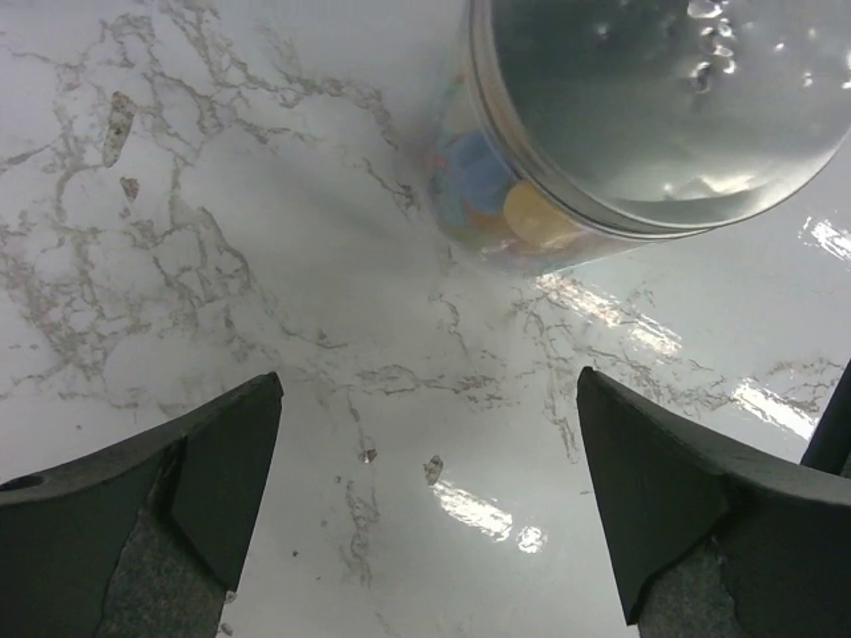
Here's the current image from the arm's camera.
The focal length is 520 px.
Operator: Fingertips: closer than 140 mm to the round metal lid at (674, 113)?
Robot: yep
